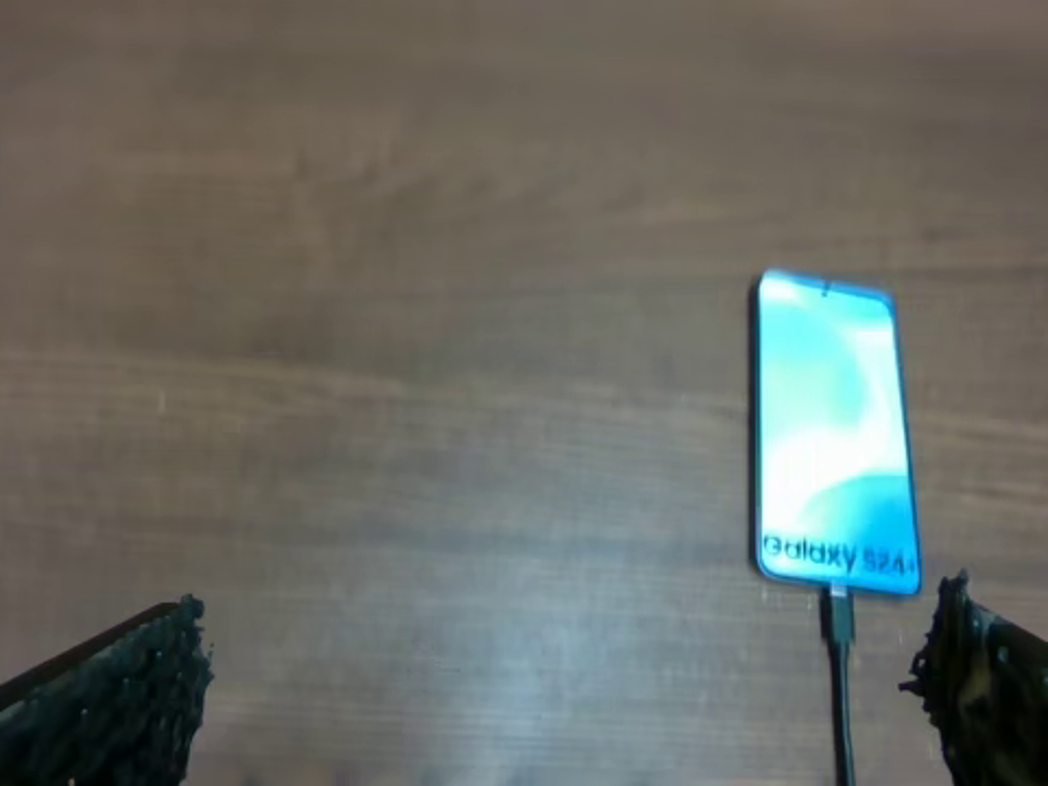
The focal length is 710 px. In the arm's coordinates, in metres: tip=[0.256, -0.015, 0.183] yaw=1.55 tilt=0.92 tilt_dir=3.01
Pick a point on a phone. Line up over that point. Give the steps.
Phone: at (830, 439)
Going straight down, the gripper lands at: (461, 707)
Gap right in the picture ~ 0.165 m
Gap up in the picture ~ 0.117 m
Picture right, in the arm's axes = (cos(yaw), sin(yaw)) = (cos(1.55), sin(1.55)) = (0.021, 1.000)
Picture up, in the arm's axes = (-sin(yaw), cos(yaw)) = (-1.000, 0.021)
Move = gap right * picture right + gap up * picture up = 0.165 * (0.021, 1.000) + 0.117 * (-1.000, 0.021) = (-0.114, 0.167) m
Goal = tip + move = (0.256, -0.015) + (-0.114, 0.167) = (0.142, 0.152) m
Length of the move = sqrt((-0.114)**2 + 0.167**2) = 0.202 m
Lined up to begin with (within 0.02 m)? 0.202 >= 0.02, so no
